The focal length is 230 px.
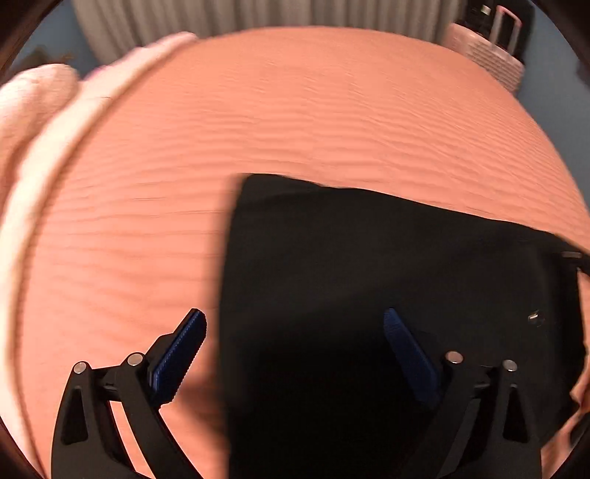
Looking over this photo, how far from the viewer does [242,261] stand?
141 mm

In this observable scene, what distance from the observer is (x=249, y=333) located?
12.0 cm

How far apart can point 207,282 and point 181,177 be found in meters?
0.102

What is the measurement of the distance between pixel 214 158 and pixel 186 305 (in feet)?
0.418

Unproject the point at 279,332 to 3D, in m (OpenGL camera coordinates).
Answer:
(-0.010, -0.048, -0.120)

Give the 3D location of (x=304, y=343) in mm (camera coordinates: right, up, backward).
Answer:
(4, -53, -117)

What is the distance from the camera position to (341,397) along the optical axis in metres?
0.103

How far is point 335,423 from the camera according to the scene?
95 millimetres

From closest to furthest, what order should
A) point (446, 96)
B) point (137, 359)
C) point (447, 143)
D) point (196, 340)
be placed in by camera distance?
point (137, 359) → point (196, 340) → point (447, 143) → point (446, 96)

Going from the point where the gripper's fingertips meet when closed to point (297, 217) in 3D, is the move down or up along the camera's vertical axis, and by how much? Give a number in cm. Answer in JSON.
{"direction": "up", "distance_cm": 5.4}

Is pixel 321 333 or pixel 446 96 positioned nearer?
pixel 321 333

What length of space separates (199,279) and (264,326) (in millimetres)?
52

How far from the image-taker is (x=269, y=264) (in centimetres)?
13.9

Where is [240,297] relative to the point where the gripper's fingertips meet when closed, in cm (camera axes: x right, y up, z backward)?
(-3.4, 0.4, -0.1)

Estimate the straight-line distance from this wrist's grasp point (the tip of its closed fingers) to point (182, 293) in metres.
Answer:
0.074

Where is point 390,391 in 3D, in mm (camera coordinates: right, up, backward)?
(53, -82, -102)

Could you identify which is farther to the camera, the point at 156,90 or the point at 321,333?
the point at 156,90

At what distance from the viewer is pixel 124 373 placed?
51mm

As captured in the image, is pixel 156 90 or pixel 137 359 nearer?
pixel 137 359

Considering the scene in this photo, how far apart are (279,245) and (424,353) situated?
0.341 feet

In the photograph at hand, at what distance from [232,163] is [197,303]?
0.117 m

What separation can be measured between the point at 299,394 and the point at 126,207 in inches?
7.94

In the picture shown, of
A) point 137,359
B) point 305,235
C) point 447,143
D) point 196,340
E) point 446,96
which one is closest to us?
point 137,359

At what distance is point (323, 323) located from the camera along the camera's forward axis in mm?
122

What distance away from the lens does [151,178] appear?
6.92 inches

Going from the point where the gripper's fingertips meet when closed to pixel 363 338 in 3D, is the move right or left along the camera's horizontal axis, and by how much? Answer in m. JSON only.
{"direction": "right", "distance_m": 0.038}

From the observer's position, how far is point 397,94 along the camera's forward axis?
0.779 ft
